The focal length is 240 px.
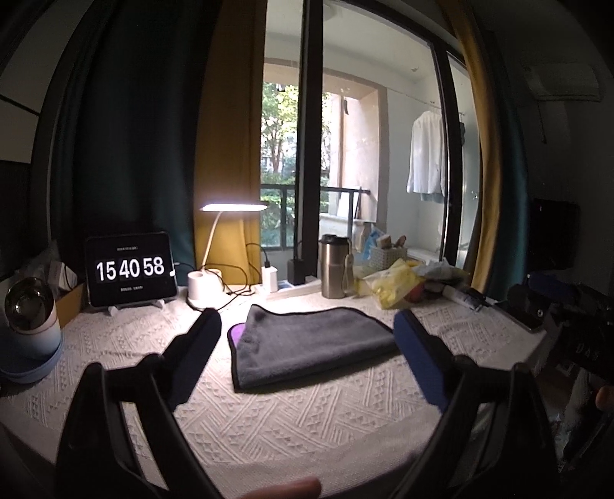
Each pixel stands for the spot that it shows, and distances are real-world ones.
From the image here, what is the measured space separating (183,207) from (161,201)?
0.065 m

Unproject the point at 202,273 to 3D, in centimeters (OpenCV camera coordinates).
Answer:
(-26.1, 6.4, 55.9)

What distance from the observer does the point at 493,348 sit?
12.53 inches

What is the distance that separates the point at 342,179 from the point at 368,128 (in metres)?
0.811

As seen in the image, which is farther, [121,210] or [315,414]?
[121,210]

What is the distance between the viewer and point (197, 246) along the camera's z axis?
588mm

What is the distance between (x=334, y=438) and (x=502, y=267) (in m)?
1.194

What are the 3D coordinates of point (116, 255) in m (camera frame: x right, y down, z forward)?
(-0.473, 0.018, 0.452)

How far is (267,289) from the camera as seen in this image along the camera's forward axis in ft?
1.956

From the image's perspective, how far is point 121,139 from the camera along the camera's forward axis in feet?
1.397

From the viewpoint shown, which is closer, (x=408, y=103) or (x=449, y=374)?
(x=449, y=374)

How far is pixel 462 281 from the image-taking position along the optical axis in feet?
2.036

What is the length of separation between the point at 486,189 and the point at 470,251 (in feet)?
1.142

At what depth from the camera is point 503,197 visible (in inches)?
33.52

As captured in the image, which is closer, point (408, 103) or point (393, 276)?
point (393, 276)

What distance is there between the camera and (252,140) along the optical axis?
0.551 m

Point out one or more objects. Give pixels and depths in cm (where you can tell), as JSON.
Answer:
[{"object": "steel tumbler", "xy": [335, 266], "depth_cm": 59.9}, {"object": "white textured tablecloth", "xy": [291, 418], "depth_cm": 23.6}, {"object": "tablet clock", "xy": [130, 268], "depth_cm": 46.9}, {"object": "lit desk lamp", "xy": [234, 209]}, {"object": "grey towel", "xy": [313, 341], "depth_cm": 40.0}]

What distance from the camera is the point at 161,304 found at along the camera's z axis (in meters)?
0.485
